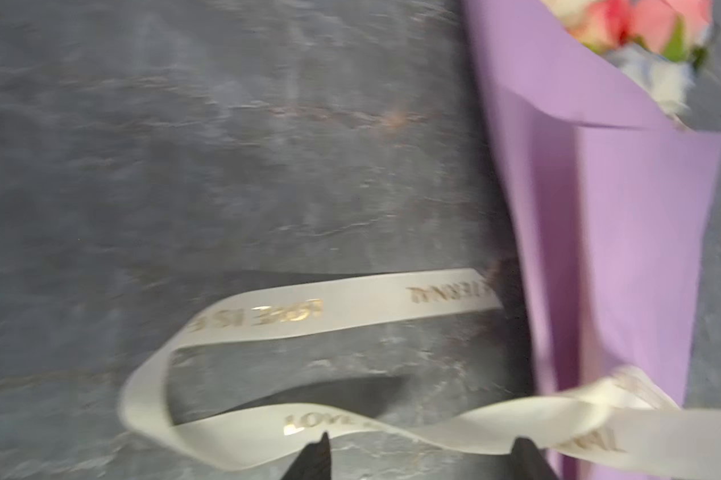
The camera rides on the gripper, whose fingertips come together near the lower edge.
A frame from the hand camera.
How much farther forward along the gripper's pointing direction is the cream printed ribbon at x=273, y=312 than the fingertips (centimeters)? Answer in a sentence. For the fingertips to be even with the cream printed ribbon at x=273, y=312, the arm must advance 9.7 cm.
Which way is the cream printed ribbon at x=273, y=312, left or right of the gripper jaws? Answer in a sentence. Horizontally, the cream printed ribbon at x=273, y=312 is offset from the gripper to the left.
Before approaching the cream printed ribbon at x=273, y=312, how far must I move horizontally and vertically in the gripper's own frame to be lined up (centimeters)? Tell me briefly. Shift 6.7 cm left and 2.6 cm down.
